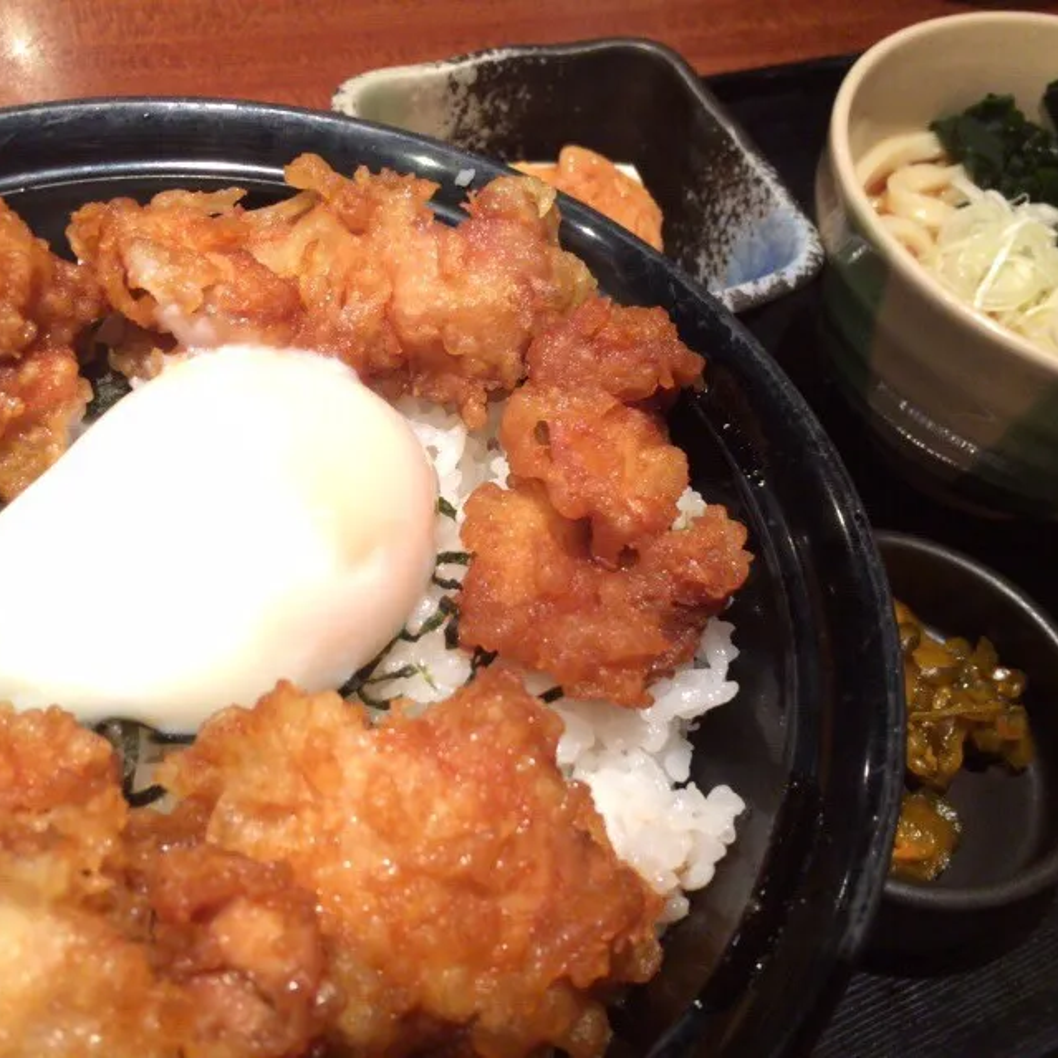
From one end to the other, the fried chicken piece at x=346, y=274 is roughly 7.6 centimeters.
